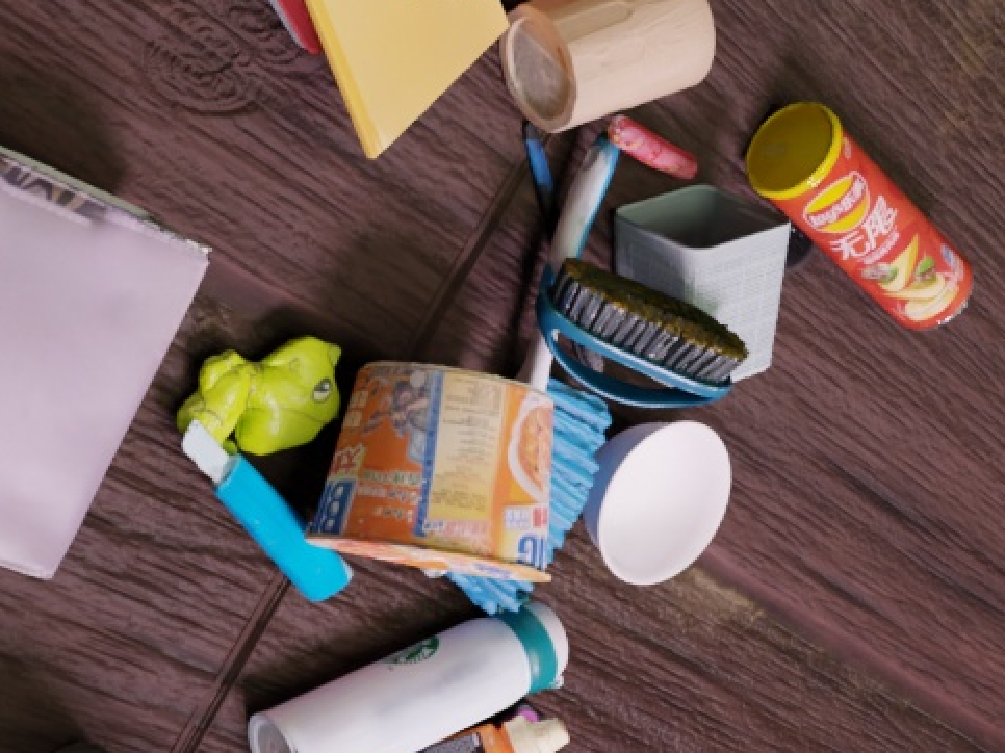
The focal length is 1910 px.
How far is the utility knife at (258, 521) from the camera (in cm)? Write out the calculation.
Edges: (183, 429), (340, 593)
Real size across the line of sight: about 13.7 cm
Size in pixels = sqrt((340 - 183)^2 + (593 - 429)^2) = 227 px
Distance = focal length * real size / size in pixels = 1910 * 13.7 / 227 = 115.3 cm
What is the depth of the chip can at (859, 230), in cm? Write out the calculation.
Edges: (765, 120), (957, 314)
Real size across the line of sight: about 19.5 cm
Size in pixels = sqrt((957 - 765)^2 + (314 - 120)^2) = 273 px
Distance = focal length * real size / size in pixels = 1910 * 19.5 / 273 = 136.4 cm
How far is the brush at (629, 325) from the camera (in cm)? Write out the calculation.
Edges: (537, 305), (731, 386)
Real size across the line of sight: about 13.1 cm
Size in pixels = sqrt((731 - 537)^2 + (386 - 305)^2) = 210 px
Distance = focal length * real size / size in pixels = 1910 * 13.1 / 210 = 119.1 cm
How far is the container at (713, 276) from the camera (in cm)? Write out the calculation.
Edges: (736, 196), (736, 381)
Real size across the line of sight: about 12.3 cm
Size in pixels = 381 - 196 = 185 px
Distance = focal length * real size / size in pixels = 1910 * 12.3 / 185 = 127.0 cm
